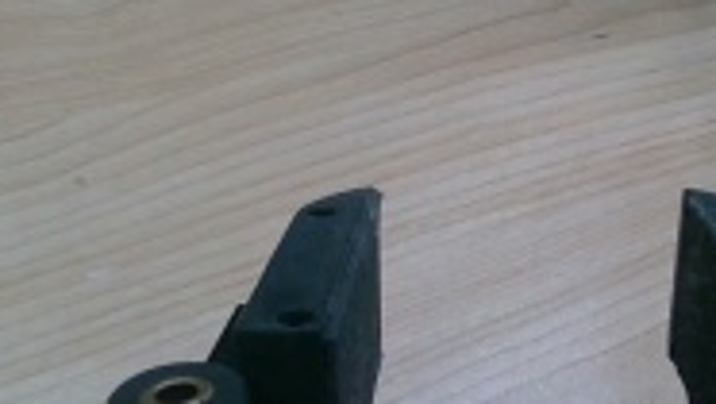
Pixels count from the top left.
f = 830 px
[request] Which of the spot at pixel x=21, y=244 and the spot at pixel x=248, y=375 is at the front, depth-wise?
[reply] The spot at pixel x=248, y=375
[request] How far does the spot at pixel x=494, y=136 lie from the point of view of this shot? Roughly is fine.
[reply] ~9 inches
[request] Give the depth of the spot at pixel x=1, y=175 relative to the camera. Roughly is fine.
[reply] ~8 inches
[request] what depth is the spot at pixel x=286, y=375 at
Roughly is fine.
[reply] ~3 inches
